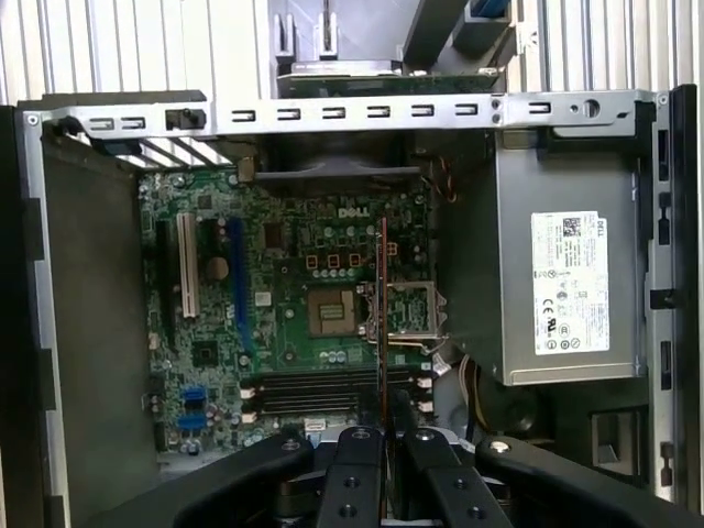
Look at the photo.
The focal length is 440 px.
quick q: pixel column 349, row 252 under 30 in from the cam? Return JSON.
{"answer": true}
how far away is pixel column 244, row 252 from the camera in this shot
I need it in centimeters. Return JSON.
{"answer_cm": 36.8}
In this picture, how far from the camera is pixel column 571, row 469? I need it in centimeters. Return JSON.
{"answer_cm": 9.6}
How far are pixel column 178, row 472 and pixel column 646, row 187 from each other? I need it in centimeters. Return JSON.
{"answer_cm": 41.4}
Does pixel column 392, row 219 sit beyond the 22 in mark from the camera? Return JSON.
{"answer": false}
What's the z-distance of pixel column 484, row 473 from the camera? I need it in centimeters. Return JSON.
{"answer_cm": 10.4}
